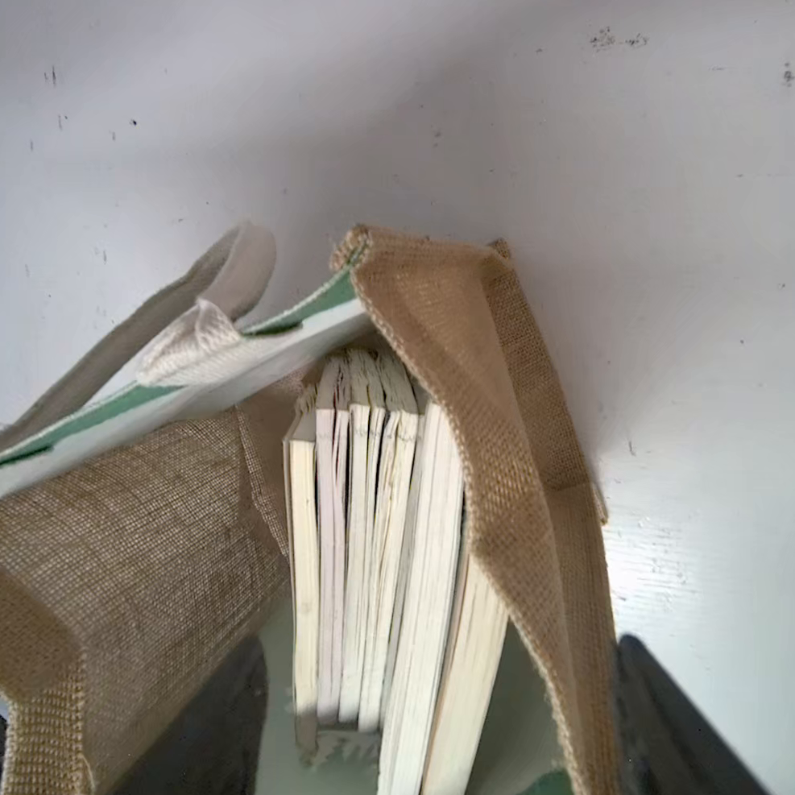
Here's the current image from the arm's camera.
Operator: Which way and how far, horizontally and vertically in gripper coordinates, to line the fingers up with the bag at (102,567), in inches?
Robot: left 6.2 inches, down 4.2 inches
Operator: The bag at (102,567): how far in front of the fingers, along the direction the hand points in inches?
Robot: 4.7 inches
